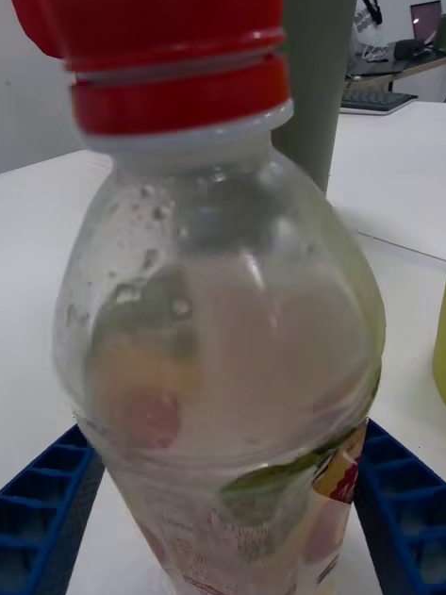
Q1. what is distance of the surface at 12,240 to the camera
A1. Looks like 19.0 inches.

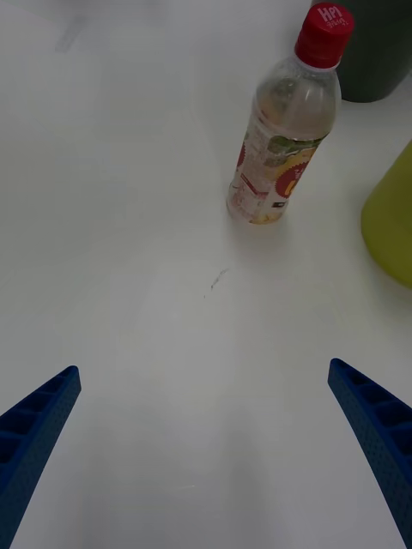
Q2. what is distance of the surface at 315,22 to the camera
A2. Looks like 7.9 inches.

